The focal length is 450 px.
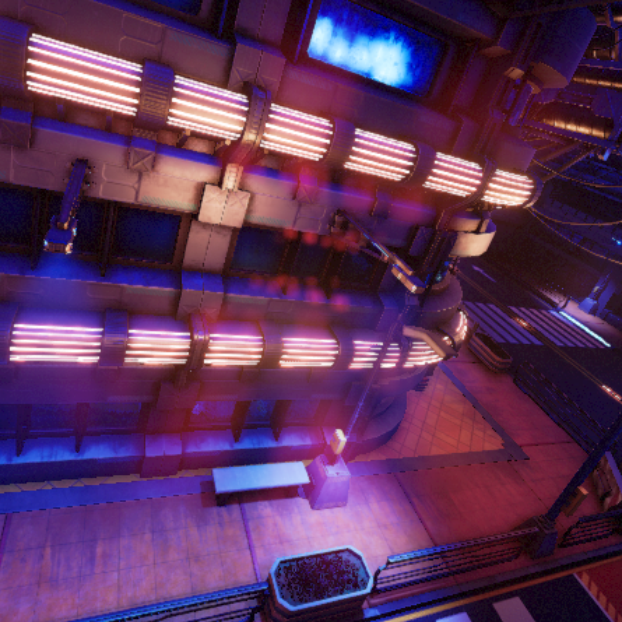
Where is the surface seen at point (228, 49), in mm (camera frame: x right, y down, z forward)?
(-1370, -4360, 6994)

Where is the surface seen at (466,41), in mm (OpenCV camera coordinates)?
(3219, -5608, 8691)

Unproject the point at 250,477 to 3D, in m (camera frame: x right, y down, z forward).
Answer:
(-1.50, 4.07, 11.72)

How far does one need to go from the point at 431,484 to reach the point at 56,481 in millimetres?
10375

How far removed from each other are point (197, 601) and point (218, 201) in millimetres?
7177

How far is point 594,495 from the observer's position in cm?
1652

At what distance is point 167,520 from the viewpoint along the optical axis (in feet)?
35.9

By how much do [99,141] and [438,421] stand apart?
14823mm

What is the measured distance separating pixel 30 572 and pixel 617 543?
16.2m

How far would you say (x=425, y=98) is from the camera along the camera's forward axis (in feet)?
30.2

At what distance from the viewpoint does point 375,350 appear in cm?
1103

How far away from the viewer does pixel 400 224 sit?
33.4ft

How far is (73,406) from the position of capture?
10758 millimetres

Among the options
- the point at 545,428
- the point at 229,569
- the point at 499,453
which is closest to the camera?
the point at 229,569

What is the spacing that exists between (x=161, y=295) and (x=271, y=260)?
2616 mm

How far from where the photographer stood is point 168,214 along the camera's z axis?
352 inches

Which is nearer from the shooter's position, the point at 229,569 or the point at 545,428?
the point at 229,569

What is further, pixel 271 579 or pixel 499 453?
pixel 499 453

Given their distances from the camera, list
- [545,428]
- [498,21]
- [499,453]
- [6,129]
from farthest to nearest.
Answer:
[545,428] → [499,453] → [498,21] → [6,129]

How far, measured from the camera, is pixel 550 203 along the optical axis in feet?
129

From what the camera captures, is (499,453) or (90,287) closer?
(90,287)

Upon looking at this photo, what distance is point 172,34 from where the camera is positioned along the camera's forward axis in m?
6.62

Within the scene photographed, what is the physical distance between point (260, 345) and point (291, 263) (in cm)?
203
